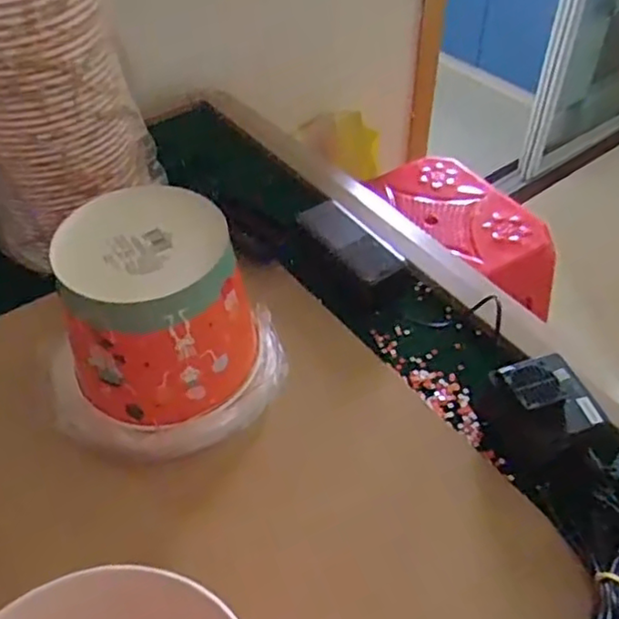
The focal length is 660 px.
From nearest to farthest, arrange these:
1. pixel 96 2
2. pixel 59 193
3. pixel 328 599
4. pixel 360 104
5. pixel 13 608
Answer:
pixel 13 608 < pixel 328 599 < pixel 96 2 < pixel 59 193 < pixel 360 104

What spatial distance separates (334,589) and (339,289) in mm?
302

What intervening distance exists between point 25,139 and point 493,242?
661 mm

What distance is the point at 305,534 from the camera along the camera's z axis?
48.0cm

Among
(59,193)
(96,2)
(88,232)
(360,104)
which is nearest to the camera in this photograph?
(88,232)

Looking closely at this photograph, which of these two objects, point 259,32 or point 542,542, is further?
point 259,32

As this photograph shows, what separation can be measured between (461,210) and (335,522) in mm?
652

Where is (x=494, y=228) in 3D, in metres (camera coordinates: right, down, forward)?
(0.286, -0.124, 1.012)

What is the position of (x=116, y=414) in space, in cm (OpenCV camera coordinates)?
(-15.4, 8.4, 52.6)

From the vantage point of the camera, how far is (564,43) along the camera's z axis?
1.88 m

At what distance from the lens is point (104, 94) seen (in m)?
0.61

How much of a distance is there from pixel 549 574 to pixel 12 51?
0.57 metres

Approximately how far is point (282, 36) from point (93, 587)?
52.11 inches

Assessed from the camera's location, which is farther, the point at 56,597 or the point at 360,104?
the point at 360,104

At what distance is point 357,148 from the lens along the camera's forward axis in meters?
1.21

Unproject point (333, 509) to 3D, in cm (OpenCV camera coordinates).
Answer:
(1.8, 14.7, 48.3)

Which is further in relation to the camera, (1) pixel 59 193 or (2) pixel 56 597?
(1) pixel 59 193

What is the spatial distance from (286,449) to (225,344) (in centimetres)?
9.8

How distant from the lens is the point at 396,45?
1357mm

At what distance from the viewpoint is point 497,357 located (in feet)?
2.04

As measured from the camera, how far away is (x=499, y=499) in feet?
1.66

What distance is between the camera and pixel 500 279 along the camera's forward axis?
3.296 ft

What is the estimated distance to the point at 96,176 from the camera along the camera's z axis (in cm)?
63.7
